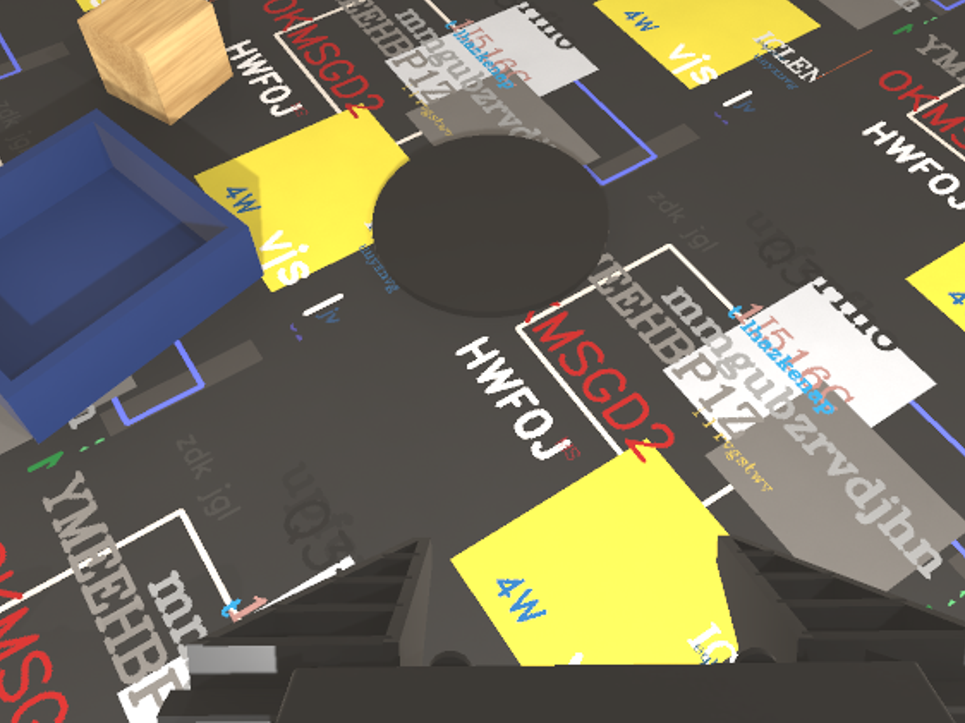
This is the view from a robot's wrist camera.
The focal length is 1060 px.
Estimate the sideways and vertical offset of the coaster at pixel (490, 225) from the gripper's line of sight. Left: 2 centimetres; up: 0 centimetres.
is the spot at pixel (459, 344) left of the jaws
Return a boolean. True
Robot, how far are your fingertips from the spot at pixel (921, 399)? Roughly 26 centimetres.
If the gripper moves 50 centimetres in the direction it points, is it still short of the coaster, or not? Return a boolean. False
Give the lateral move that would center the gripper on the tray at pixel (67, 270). Left: 19 centimetres.
